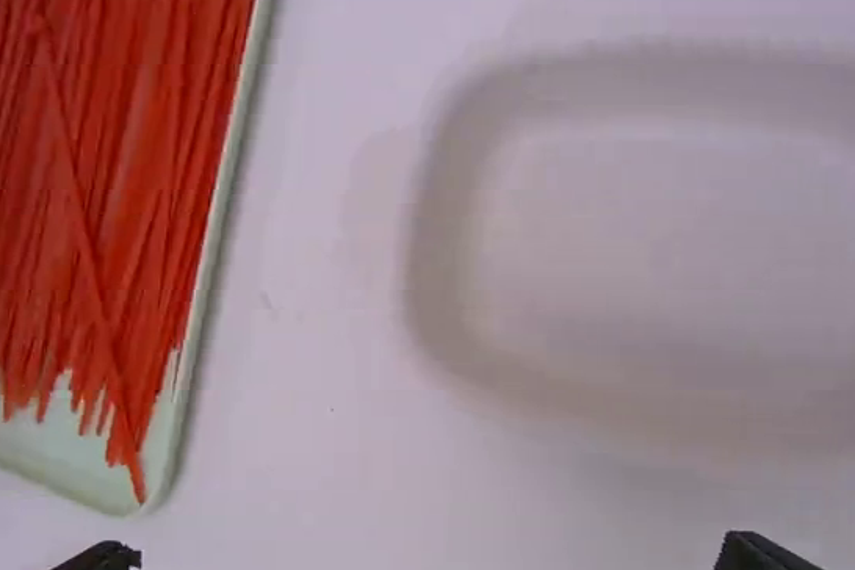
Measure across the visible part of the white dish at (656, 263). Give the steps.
True size ≈ 15.4 cm
Edges: (659, 436), (674, 48)
Size in pixels = √((674 - 659)² + (436 - 48)²) = 388 px
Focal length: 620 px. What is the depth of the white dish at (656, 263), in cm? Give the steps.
Distance = focal length · true size / size in pixels = 620 · 15.4 / 388 = 24.6 cm
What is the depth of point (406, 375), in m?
0.279
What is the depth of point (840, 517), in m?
0.222
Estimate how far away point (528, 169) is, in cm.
25.8
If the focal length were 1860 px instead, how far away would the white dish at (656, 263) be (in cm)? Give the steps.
Distance = focal length · true size / size in pixels = 1860 · 15.4 / 388 = 73.8 cm
